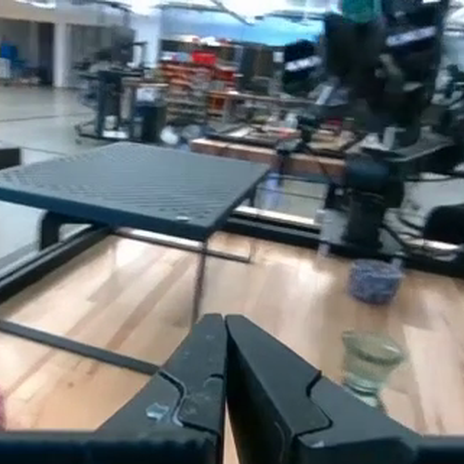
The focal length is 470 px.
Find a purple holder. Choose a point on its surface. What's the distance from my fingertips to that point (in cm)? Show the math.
Where the fingertips would meet: pixel (227, 349), depth ≈ 11.0 cm
Purple holder: pixel (375, 281), depth ≈ 57.6 cm
Forward = object depth - fingertip depth = 57.6 - 11.0 = 46.6 cm
Right of the fingertips ≈ 22.5 cm
Down from the fingertips ≈ -0.2 cm
Straight-line distance = sqrt(forward^2 + right^2 + down^2) = sqrt(46.6^2 + 22.5^2 + (-0.2)^2) = 51.7 cm
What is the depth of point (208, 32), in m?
3.55
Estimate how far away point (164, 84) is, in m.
3.62
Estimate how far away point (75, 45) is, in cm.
374.4
